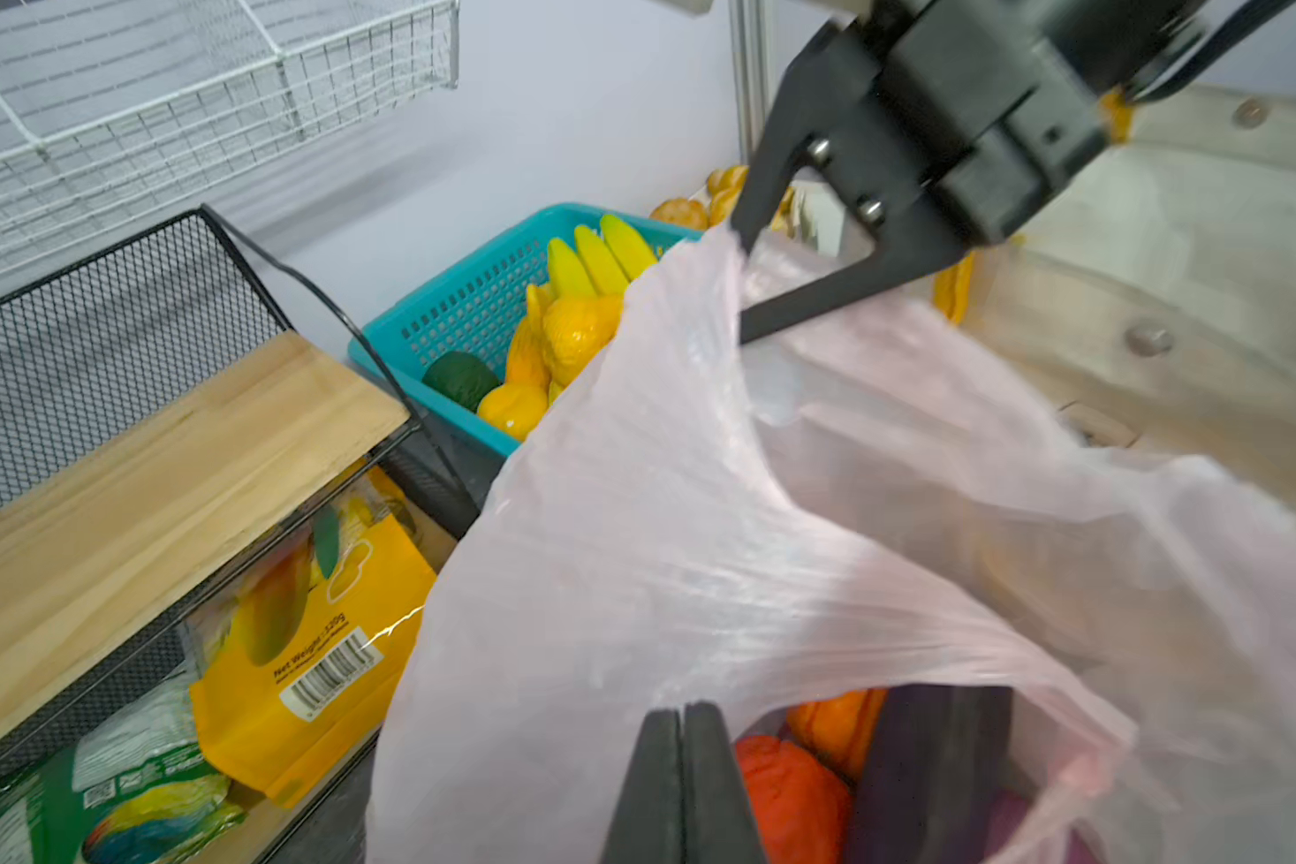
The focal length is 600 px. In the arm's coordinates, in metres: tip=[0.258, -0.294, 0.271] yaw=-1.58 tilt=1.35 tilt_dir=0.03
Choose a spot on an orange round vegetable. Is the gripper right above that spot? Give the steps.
Orange round vegetable: pixel (803, 804)
Going straight down, the gripper lands at: (663, 747)
Offset right in the picture ≈ 0.028 m
Offset up in the picture ≈ 0.044 m (measured in the arm's xy plane; from this camera angle, the point appears below the landing spot)
Picture right, in the arm's axes = (cos(yaw), sin(yaw)) = (cos(-1.58), sin(-1.58)) = (-0.009, -1.000)
Picture up, in the arm's axes = (-sin(yaw), cos(yaw)) = (1.000, -0.009)
Move = offset right × picture right + offset up × picture up = 0.028 × (-0.009, -1.000) + 0.044 × (1.000, -0.009) = (0.044, -0.028) m
Goal = tip + move = (0.258, -0.294) + (0.044, -0.028) = (0.302, -0.322) m
Length of the move = √(0.044² + (-0.028)²) = 0.052 m
Lined up (within 0.02 m)? 0.052 ≥ 0.02, so no
